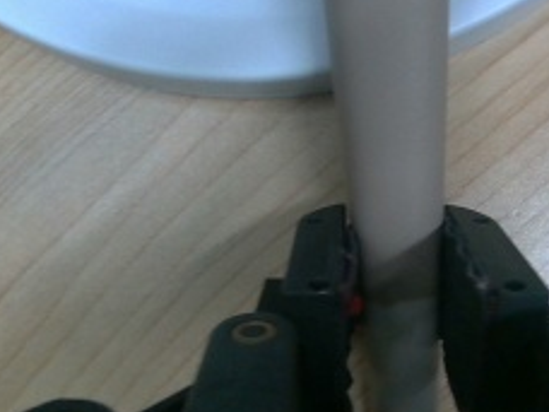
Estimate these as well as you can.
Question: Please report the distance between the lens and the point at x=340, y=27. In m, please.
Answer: The point at x=340, y=27 sits about 0.071 m away.

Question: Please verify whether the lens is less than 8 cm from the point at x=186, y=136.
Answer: no

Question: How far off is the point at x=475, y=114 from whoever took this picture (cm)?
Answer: 10.8 cm, roughly.

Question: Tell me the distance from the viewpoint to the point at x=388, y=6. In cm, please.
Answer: About 6.7 cm from the camera.

